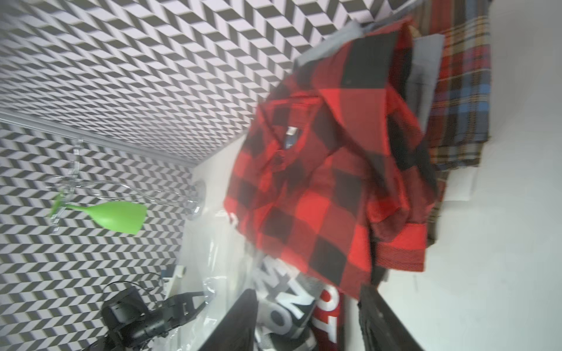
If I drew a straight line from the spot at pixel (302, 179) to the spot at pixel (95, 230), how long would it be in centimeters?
80
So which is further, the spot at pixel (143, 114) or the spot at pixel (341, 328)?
spot at pixel (143, 114)
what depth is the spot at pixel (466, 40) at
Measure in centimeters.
18
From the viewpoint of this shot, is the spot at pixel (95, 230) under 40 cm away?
no
